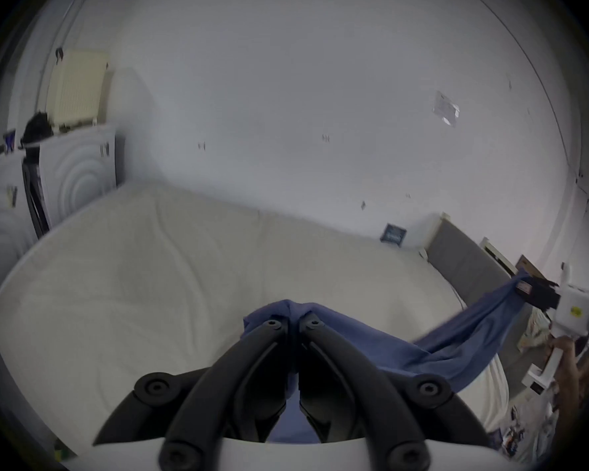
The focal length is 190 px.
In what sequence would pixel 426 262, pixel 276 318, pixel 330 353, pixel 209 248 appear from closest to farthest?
pixel 330 353 → pixel 276 318 → pixel 209 248 → pixel 426 262

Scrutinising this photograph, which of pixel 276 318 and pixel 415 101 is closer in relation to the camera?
pixel 276 318

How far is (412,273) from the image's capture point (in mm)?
878

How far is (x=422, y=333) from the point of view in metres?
0.535

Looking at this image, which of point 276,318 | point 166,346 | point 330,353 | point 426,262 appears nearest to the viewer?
point 330,353

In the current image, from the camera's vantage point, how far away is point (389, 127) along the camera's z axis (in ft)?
2.759

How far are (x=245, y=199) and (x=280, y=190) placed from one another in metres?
0.205

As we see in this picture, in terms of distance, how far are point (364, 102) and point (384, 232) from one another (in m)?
0.810

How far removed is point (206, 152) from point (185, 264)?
68.9 cm

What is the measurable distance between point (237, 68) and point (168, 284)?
101.6 centimetres

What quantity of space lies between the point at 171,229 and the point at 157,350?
18.28 inches

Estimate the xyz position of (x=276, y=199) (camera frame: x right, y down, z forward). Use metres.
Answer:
(-0.099, -0.203, 1.051)

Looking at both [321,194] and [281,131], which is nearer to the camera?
[281,131]

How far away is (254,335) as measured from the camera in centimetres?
8.1

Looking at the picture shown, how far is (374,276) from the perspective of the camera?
776mm

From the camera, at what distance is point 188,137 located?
85.4cm

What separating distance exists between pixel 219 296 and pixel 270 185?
703mm

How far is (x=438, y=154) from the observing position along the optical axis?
2.927 ft

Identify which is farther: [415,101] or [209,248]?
[415,101]

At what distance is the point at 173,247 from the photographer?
1.807ft

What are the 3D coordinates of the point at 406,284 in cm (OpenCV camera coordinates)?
(53.3, 23.5, 77.9)

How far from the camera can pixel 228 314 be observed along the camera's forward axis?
1.432 ft

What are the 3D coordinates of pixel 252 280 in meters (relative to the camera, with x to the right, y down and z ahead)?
(-0.130, 0.140, 0.560)
